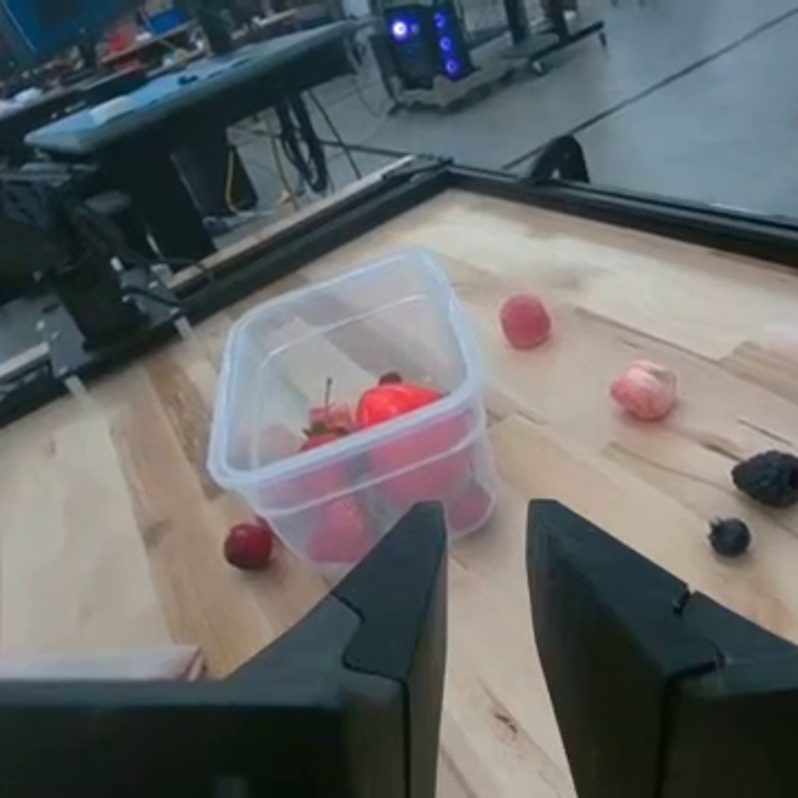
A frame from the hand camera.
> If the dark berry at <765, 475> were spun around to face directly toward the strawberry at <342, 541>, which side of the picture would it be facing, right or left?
Left.
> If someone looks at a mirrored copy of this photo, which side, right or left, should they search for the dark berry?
Left.
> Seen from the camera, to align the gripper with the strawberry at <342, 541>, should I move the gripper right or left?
Left.
